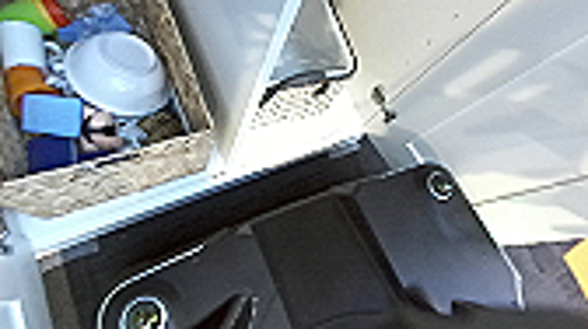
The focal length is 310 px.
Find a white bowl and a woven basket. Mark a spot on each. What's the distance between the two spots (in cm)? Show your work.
White bowl: at (113, 75), depth ≈ 54.0 cm
Woven basket: at (50, 194), depth ≈ 46.7 cm
Gap across the image ≈ 20.8 cm
Depth gap = 54.0 - 46.7 = 7.3 cm
Distance = sqrt(gap across the image^2 + depth gap^2) = sqrt(20.8^2 + 7.3^2) = 22.0 cm
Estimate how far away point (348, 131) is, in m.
0.843
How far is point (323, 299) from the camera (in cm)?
50.3
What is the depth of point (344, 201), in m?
0.584
